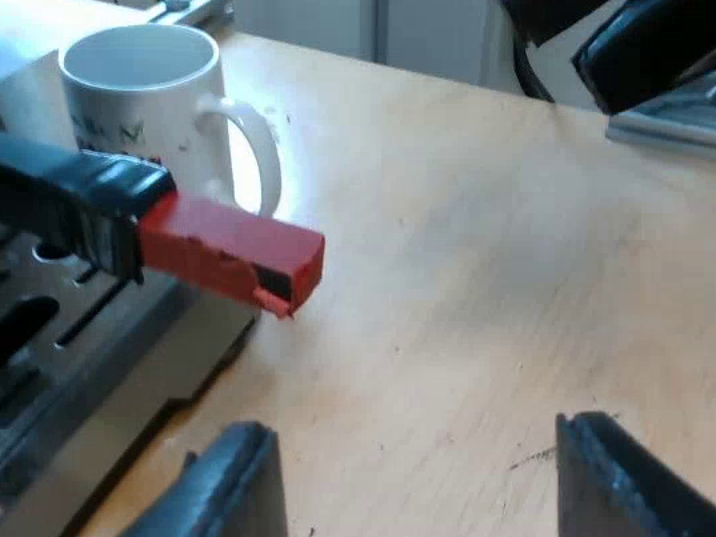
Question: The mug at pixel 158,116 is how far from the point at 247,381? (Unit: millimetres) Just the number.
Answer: 137

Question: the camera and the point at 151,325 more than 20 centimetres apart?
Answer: Yes.

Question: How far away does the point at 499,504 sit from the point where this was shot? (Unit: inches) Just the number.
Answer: 12.7

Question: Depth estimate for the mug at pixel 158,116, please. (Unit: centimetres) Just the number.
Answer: 40.3

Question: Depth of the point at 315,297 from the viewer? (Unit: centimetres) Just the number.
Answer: 42.1

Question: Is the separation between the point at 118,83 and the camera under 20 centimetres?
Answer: No.

